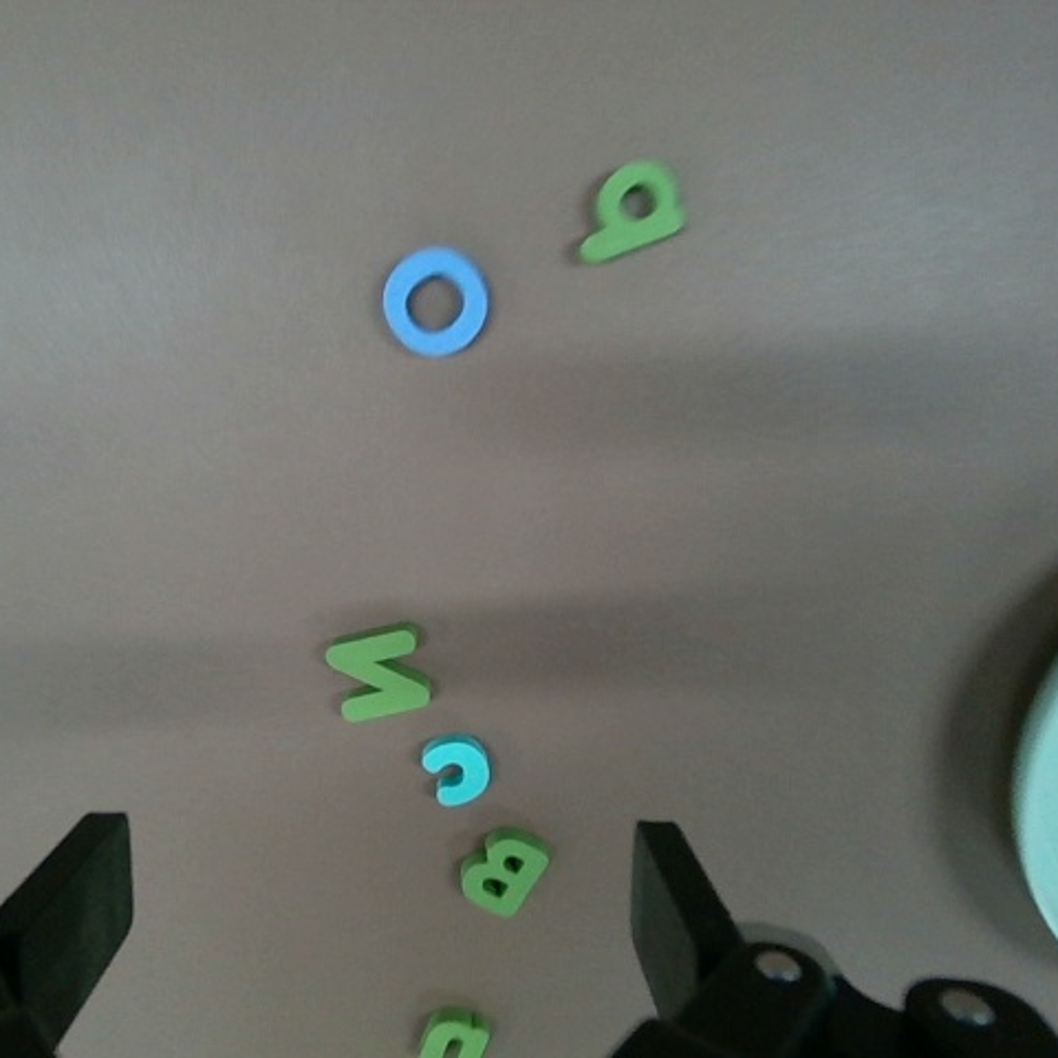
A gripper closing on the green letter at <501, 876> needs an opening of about 1.0 inches.
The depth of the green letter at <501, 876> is 12.8 inches.
